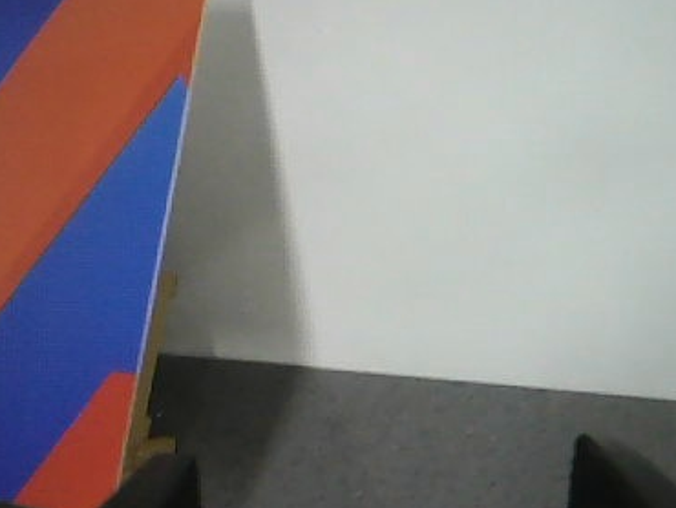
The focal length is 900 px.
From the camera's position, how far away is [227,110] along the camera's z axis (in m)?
0.598

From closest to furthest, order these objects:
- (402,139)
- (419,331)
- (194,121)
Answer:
(402,139) < (194,121) < (419,331)

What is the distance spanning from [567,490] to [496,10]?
0.302 metres

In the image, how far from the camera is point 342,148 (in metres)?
0.584

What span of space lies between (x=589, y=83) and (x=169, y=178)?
23.5 centimetres

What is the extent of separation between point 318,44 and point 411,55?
0.058m

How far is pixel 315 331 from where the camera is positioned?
27.46 inches

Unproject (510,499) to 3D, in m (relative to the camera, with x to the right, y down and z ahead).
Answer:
(0.112, 0.159, 0.574)

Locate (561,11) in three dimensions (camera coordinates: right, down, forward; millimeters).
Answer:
(120, -129, 481)

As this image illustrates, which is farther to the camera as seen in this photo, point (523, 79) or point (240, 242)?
point (240, 242)

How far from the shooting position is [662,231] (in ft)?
1.762

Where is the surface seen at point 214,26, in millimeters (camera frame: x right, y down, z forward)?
(-75, -140, 562)

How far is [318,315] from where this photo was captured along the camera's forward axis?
2.246ft

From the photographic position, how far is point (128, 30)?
49.8 cm

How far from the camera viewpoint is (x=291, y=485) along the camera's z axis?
0.624 metres

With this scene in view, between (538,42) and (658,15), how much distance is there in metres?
0.064

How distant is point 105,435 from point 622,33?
0.337 meters

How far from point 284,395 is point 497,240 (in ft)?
0.729

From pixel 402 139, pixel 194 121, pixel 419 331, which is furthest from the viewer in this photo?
pixel 419 331

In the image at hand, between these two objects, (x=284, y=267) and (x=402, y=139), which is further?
(x=284, y=267)

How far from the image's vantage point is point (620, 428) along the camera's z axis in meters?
0.602

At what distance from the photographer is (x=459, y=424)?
2.088 ft

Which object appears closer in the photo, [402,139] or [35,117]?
[35,117]
